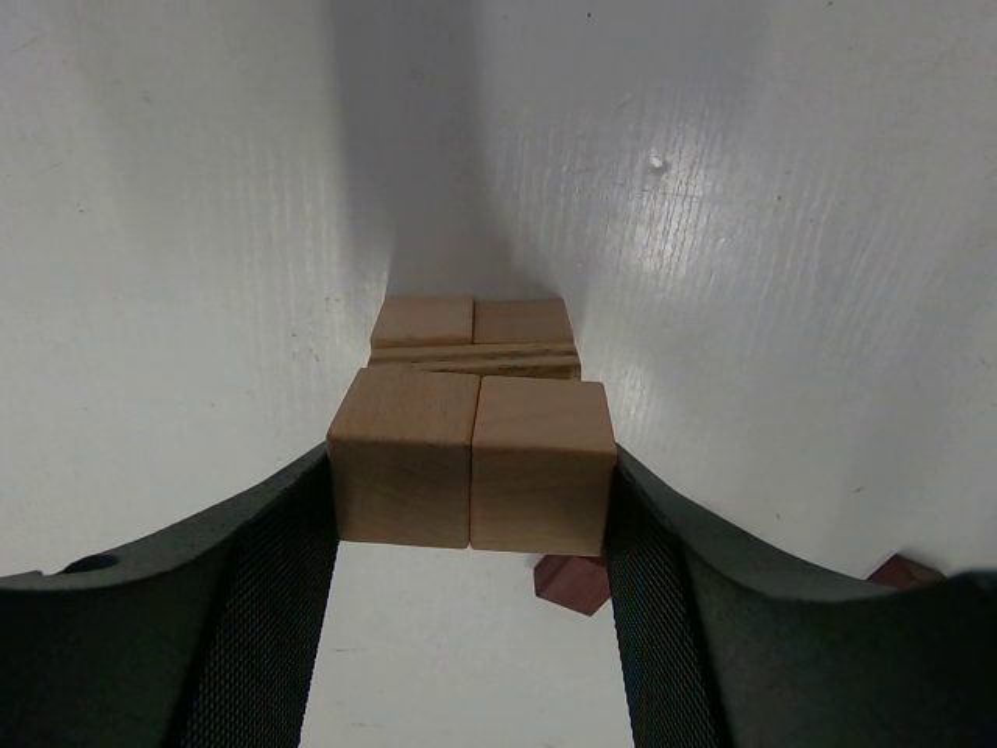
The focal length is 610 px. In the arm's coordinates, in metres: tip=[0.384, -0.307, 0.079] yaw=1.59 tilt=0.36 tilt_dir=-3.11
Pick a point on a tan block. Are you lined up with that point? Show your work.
Tan block: pixel (402, 424)
Where the gripper would land: (471, 450)
Error right in the image: about -0.014 m
Error up in the image: about 0.016 m
Image right, in the arm's axes = (cos(yaw), sin(yaw)) = (cos(1.59), sin(1.59)) = (-0.019, 1.000)
Image up, in the arm's axes = (-sin(yaw), cos(yaw)) = (-1.000, -0.019)
Move = error right * image right + error up * image up = -0.014 * (-0.019, 1.000) + 0.016 * (-1.000, -0.019) = (-0.016, -0.014) m
Target = tip + move = (0.384, -0.307) + (-0.016, -0.014) = (0.368, -0.321) m
Length of the move = sqrt((-0.016)^2 + (-0.014)^2) = 0.021 m
Lined up (within 0.02 m)? 0.021 >= 0.02, so no
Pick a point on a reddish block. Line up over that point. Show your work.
Reddish block: pixel (572, 583)
Where the gripper would land: (471, 450)
Error right in the image: about 0.037 m
Error up in the image: about -0.111 m
Image right, in the arm's axes = (cos(yaw), sin(yaw)) = (cos(1.59), sin(1.59)) = (-0.019, 1.000)
Image up, in the arm's axes = (-sin(yaw), cos(yaw)) = (-1.000, -0.019)
Move = error right * image right + error up * image up = 0.037 * (-0.019, 1.000) + (-0.111) * (-1.000, -0.019) = (0.110, 0.039) m
Target = tip + move = (0.384, -0.307) + (0.110, 0.039) = (0.494, -0.268) m
Length of the move = sqrt(0.110^2 + 0.039^2) = 0.117 m
Already lined up (within 0.02 m)? 0.117 >= 0.02, so no
